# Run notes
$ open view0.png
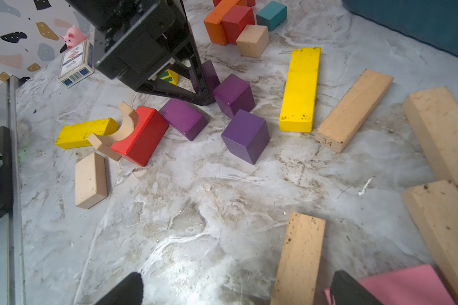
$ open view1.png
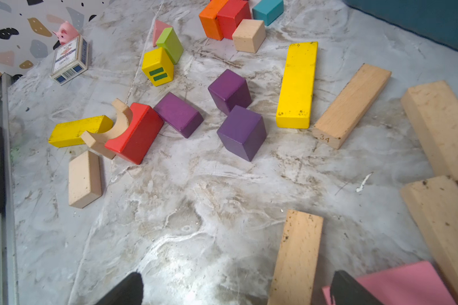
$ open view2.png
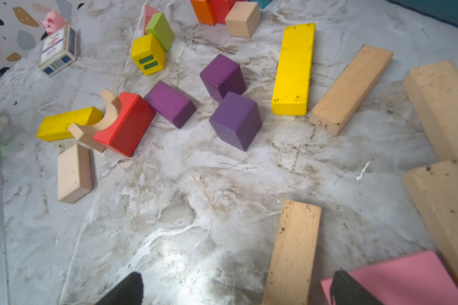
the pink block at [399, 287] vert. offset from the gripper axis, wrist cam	Down by 0.3 inches.
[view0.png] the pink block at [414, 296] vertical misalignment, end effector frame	Down by 0.7 inches.
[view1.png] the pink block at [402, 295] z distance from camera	4.1 inches.
